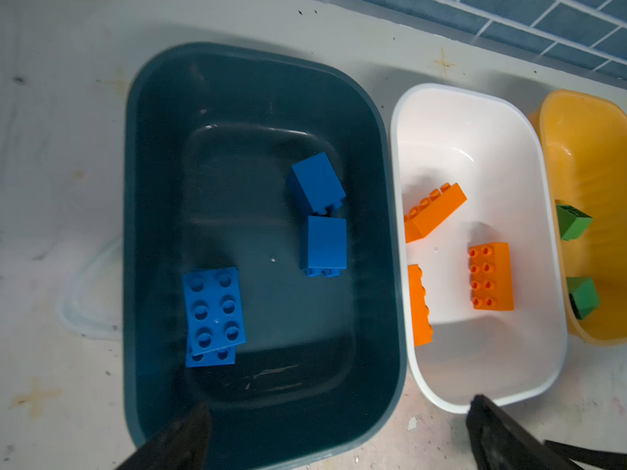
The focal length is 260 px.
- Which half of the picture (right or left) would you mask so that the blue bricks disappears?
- left
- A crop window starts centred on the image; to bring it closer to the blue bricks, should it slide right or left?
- left
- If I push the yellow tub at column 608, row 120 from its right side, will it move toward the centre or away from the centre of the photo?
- toward the centre
